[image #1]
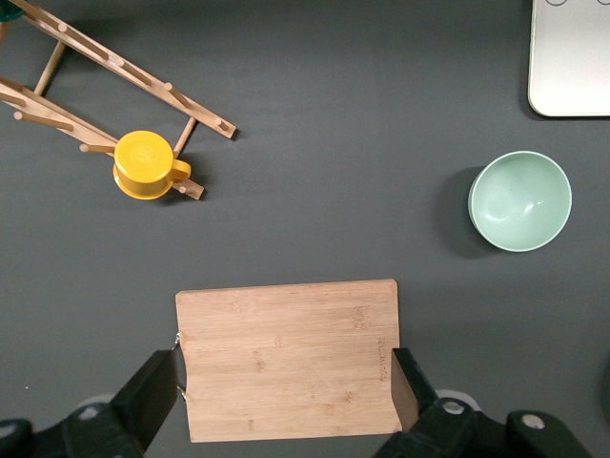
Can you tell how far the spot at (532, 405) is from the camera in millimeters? 568
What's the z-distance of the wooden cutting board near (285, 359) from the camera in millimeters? 555
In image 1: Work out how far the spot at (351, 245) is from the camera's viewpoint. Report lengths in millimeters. 551
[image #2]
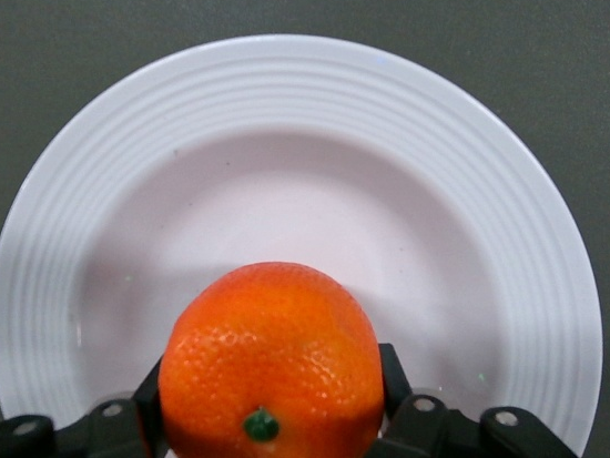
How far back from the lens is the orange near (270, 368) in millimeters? 111
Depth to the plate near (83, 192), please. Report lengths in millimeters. 158
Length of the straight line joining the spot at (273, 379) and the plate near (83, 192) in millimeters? 101
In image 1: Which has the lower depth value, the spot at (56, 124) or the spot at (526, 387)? spot at (56, 124)
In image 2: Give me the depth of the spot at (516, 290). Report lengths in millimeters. 151
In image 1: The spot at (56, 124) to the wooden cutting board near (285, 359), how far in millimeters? 440
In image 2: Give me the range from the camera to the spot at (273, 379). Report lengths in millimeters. 111
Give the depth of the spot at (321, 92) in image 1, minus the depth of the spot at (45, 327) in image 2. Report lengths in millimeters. 371
